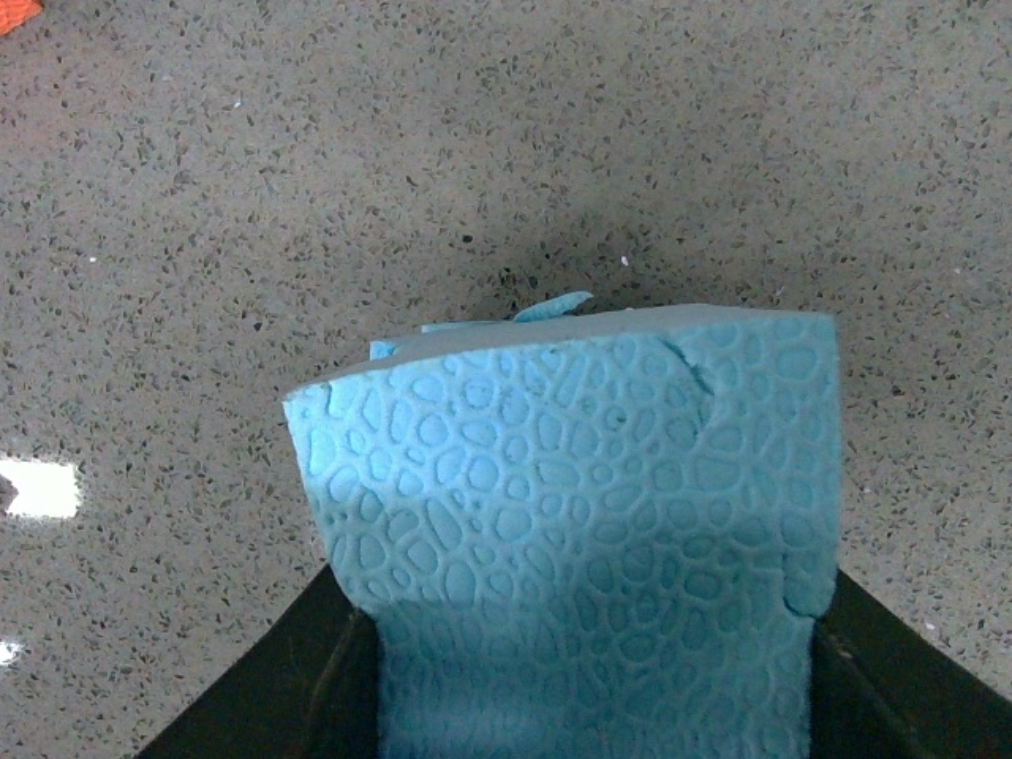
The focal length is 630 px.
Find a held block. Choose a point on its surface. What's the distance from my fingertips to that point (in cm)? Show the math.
Where the fingertips would meet: at (568, 503), depth: about 10.2 cm
Held block: at (585, 506), depth: about 6.9 cm
Ahead = object depth - fingertip depth = 6.9 - 10.2 = -3.3 cm
Right of the fingertips: about -0.1 cm
Down from the fingertips: about -0.6 cm
Total distance = sqrt(ahead^2 + right^2 + down^2) = sqrt((-3.3)^2 + (-0.1)^2 + (-0.6)^2) = 3.4 cm
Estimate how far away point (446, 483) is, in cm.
7.0
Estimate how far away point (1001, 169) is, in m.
0.193
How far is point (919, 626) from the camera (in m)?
0.196
